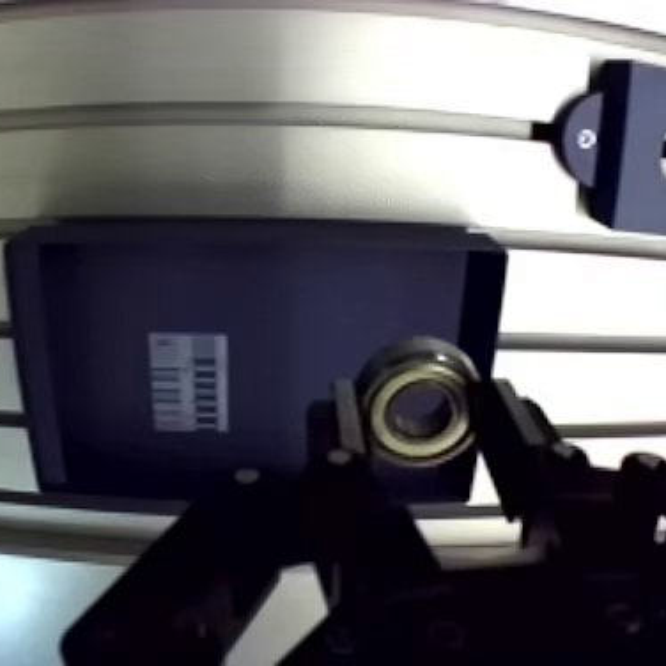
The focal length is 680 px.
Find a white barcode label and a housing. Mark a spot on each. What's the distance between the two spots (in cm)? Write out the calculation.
White barcode label: at (188, 381), depth: about 31.3 cm
Housing: at (633, 165), depth: about 25.8 cm
Gap in the image plane: about 21.5 cm
Depth gap = 31.3 - 25.8 = 5.5 cm
Straight-line distance = sqrt(gap in the image plane^2 + depth gap^2) = sqrt(21.5^2 + 5.5^2) = 22.2 cm
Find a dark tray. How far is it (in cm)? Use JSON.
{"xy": [317, 302], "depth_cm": 30.0}
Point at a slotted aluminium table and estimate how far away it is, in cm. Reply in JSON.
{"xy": [264, 169], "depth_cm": 28.4}
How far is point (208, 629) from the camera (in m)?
0.10
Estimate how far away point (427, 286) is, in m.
0.30
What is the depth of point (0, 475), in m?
0.34
